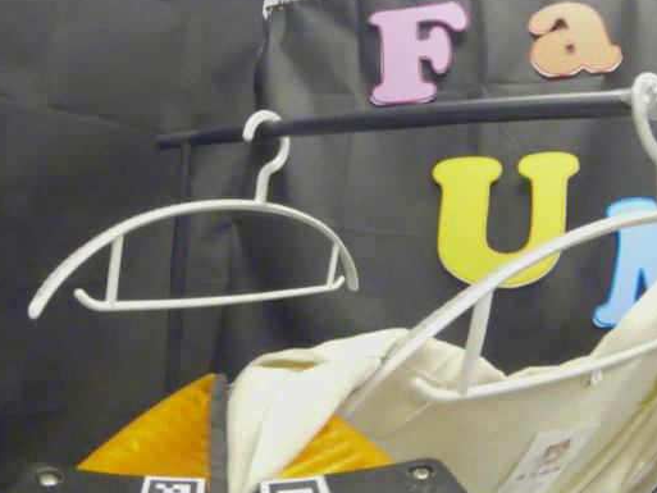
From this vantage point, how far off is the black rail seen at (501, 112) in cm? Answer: 27.6cm
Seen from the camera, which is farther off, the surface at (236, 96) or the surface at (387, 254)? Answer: the surface at (236, 96)
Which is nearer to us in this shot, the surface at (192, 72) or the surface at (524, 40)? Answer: the surface at (524, 40)
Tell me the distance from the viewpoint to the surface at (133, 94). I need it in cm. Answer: 82.5cm
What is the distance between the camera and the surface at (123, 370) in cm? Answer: 85.5cm
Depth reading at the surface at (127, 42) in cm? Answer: 79.2cm
